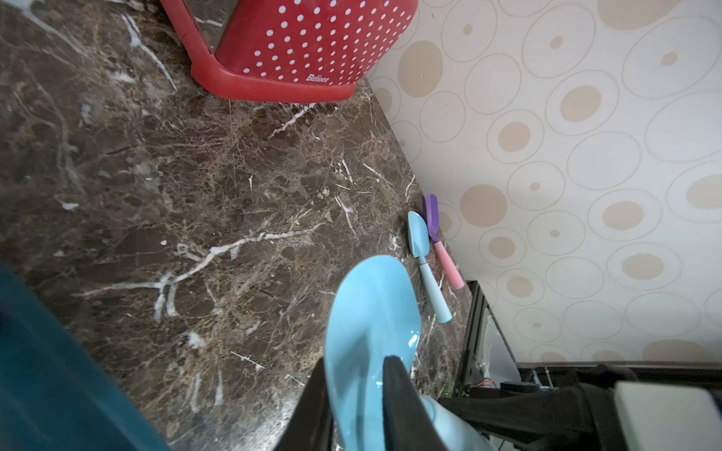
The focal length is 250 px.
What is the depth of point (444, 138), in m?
0.608
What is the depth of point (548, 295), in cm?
62.9
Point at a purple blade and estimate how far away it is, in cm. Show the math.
Pixel: (430, 199)
Opposite edges: (429, 194), (434, 241)
Size in the image = sqrt((434 - 429)^2 + (241 - 194)^2) = 47 px
Real size: about 9.8 cm
Distance = focal length * real size / size in the image = 250 * 9.8 / 47 = 52.1 cm
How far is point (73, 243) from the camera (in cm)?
16.7
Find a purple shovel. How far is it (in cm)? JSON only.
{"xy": [457, 284], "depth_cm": 53.5}
